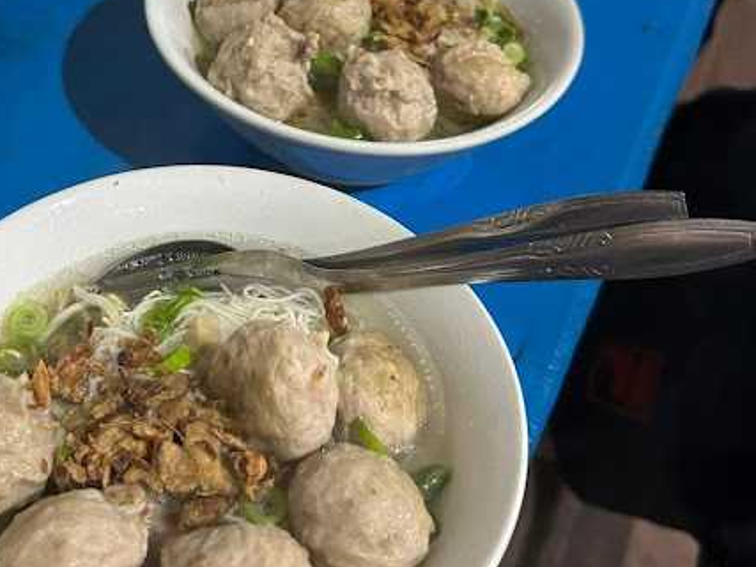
Is the bowl of meatball soup at pixel (362, 36) or is the metal spoon at pixel (388, 256) the farther one from the camera?
the bowl of meatball soup
Estimate the distance between the camera and the surface at (475, 257). Roughly is fine.
around 41 cm
Estimate the distance between the camera and the metal fork at pixel (470, 250). Roughly is fine.
around 41 cm
How far is it from the bowl of meatball soup at pixel (362, 36) over to the metal spoon at pixel (388, 256)? Roughly is fine.
around 13 cm
